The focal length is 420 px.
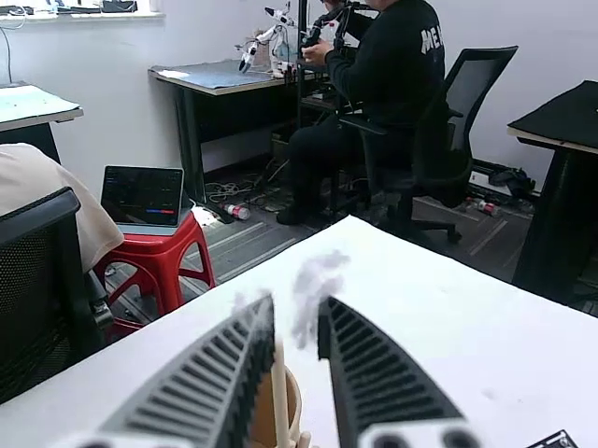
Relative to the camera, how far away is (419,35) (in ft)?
4.27

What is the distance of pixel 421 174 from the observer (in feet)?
4.96

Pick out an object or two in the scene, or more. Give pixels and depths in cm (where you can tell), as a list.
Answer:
- cup (292, 414)
- red stool (153, 257): 106.5 cm
- wooden chopstick (280, 397)

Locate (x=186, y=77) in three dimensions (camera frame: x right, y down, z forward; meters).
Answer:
(-0.459, -0.619, 1.856)

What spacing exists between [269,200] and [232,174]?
34.2cm

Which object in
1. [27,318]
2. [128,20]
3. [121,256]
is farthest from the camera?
[128,20]

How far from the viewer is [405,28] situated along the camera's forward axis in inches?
50.95

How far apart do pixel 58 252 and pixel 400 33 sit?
3.849 feet

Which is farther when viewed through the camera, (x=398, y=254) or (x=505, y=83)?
(x=505, y=83)

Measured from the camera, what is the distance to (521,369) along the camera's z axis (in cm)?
44.9

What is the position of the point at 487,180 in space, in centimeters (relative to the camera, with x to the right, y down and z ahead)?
(99.7, -19.9, 216.7)

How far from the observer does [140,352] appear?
1.456ft

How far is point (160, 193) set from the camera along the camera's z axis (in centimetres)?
116.1

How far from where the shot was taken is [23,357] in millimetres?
516

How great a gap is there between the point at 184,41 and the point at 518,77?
159.5 cm

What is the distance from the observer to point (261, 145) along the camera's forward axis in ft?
8.19

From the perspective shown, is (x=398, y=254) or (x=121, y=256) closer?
(x=398, y=254)

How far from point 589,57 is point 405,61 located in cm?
103.7
